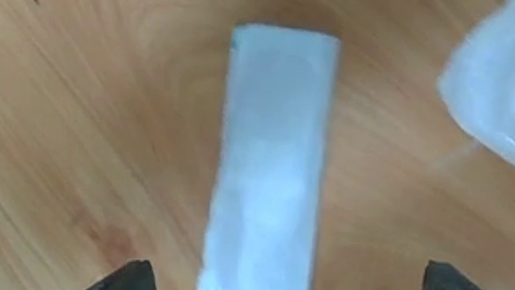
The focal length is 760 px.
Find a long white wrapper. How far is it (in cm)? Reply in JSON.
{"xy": [279, 78], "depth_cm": 21.1}
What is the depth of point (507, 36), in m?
0.20
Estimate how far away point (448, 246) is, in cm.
21.0
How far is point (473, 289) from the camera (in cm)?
12.7
